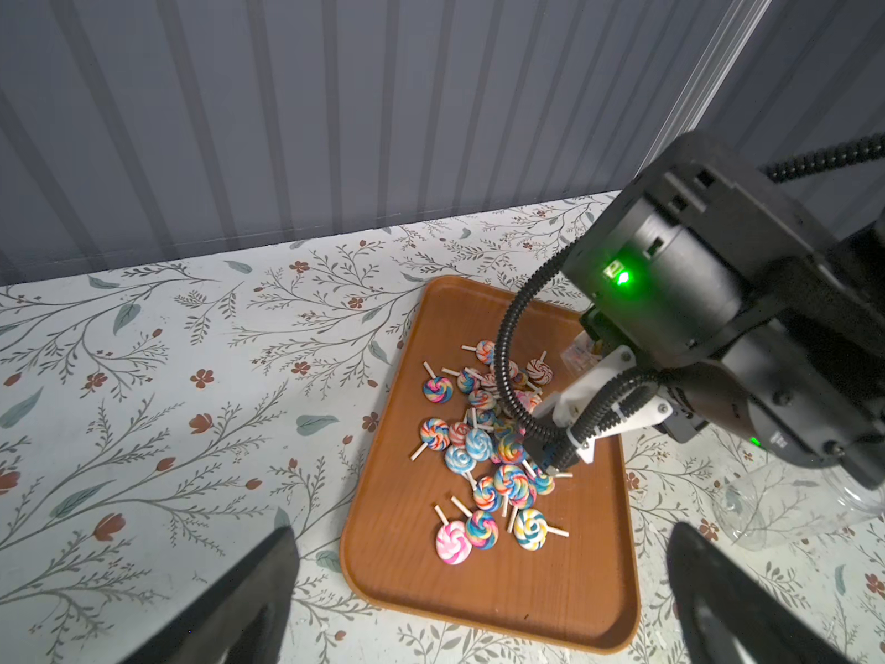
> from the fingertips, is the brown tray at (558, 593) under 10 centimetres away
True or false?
False
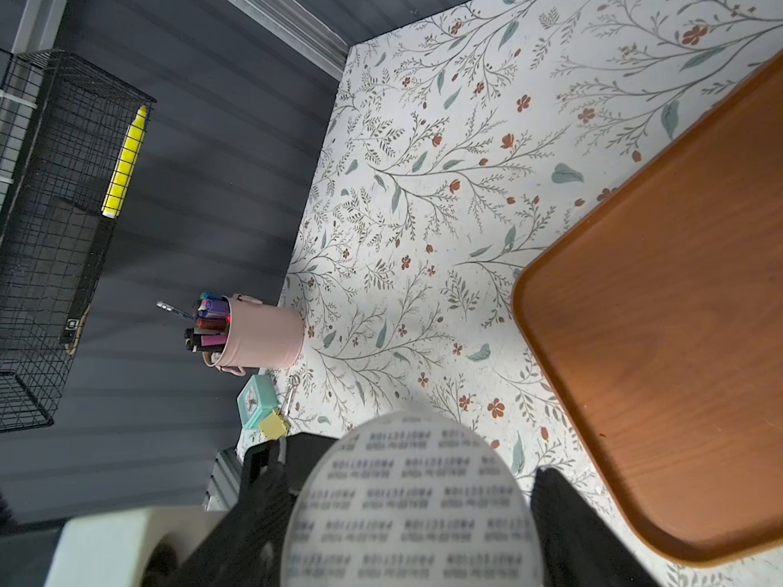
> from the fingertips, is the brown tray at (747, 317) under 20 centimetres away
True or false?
False
